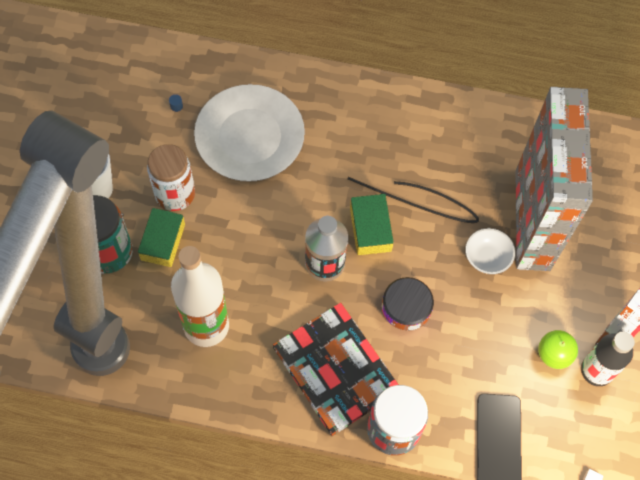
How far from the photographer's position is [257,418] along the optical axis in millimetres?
1687

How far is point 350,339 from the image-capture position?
1722 millimetres

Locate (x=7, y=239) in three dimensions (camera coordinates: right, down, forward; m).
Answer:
(-0.360, -0.001, 1.208)

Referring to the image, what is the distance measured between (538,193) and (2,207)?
91.5 cm

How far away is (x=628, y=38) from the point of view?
2.890 metres

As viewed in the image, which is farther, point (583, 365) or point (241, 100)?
point (241, 100)

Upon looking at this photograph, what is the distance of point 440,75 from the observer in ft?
9.283

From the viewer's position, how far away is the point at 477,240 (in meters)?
1.807

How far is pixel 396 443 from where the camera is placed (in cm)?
158.3

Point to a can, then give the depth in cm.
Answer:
(407,303), 173.4 cm

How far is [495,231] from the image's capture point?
180.1 centimetres

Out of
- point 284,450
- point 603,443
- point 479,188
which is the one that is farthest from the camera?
point 284,450

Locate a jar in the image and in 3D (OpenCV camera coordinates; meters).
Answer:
[397,420], at (0.116, 0.270, 1.565)

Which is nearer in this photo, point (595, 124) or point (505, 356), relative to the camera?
point (505, 356)

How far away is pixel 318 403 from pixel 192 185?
1.423 ft

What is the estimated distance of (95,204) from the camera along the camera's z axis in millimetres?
1676

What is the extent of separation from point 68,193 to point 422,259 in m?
0.742

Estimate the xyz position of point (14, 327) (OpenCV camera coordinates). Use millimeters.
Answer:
(-508, 145, 1740)

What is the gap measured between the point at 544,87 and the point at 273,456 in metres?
1.226
